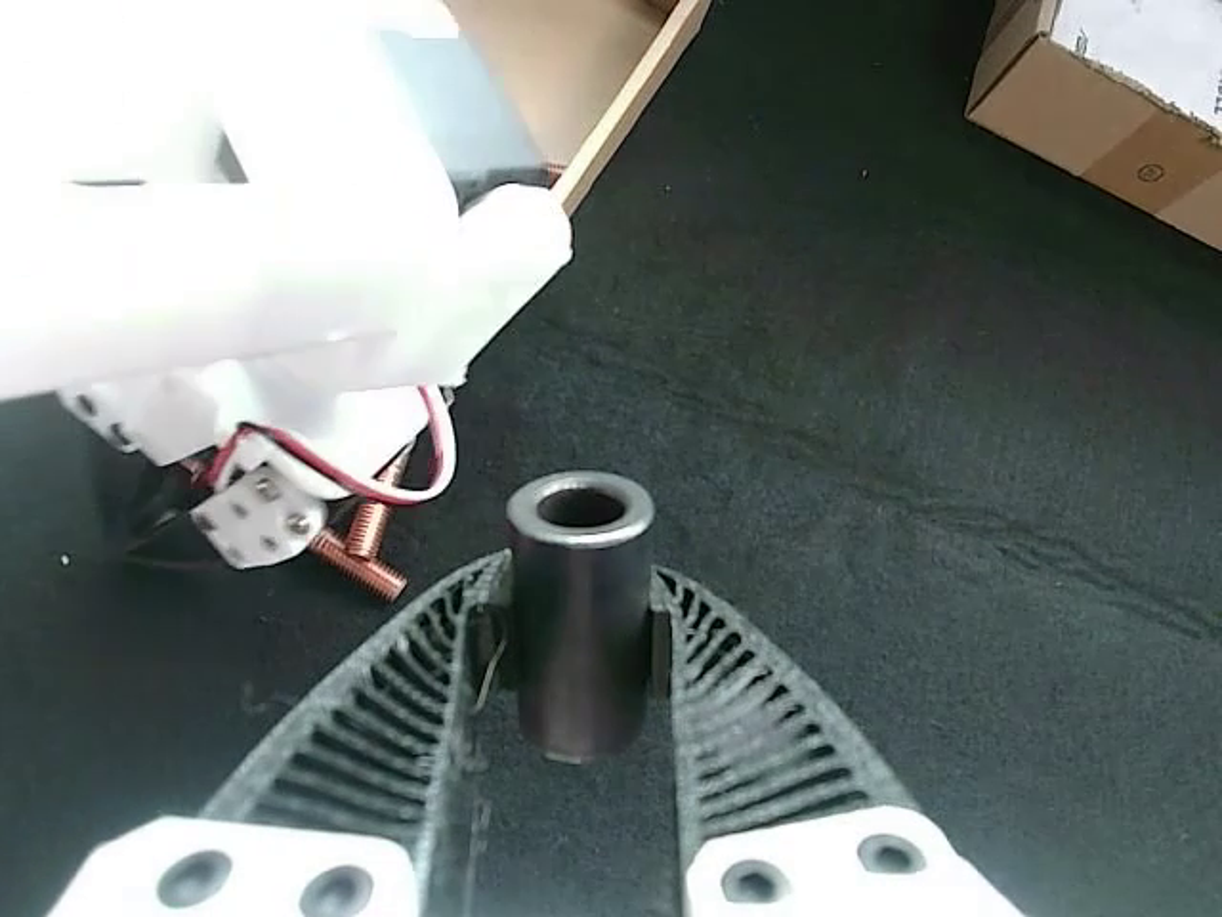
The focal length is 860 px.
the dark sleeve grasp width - 0.020 m
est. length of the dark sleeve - 0.043 m
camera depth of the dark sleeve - 0.113 m
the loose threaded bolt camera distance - 0.284 m
